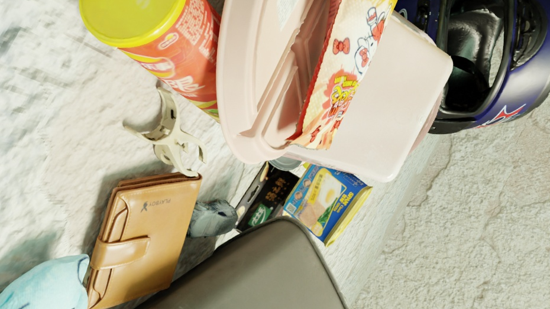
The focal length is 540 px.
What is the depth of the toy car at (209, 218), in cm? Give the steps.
Edges: (190, 219), (237, 219)
Actual span ≈ 5.7 cm
Span in the image = 237 - 190 = 47 px
Distance = focal length × actual span / span in the image = 540 × 5.7 / 47 = 65.5 cm
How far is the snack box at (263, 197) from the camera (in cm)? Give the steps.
Edges: (279, 169), (239, 232)
Actual span ≈ 11.1 cm
Span in the image = √((279 - 239)² + (232 - 169)²) = 75 px
Distance = focal length × actual span / span in the image = 540 × 11.1 / 75 = 79.9 cm
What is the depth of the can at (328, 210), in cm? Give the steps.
Edges: (351, 174), (310, 232)
Actual span ≈ 9.8 cm
Span in the image = √((351 - 310)² + (232 - 174)²) = 71 px
Distance = focal length × actual span / span in the image = 540 × 9.8 / 71 = 74.5 cm
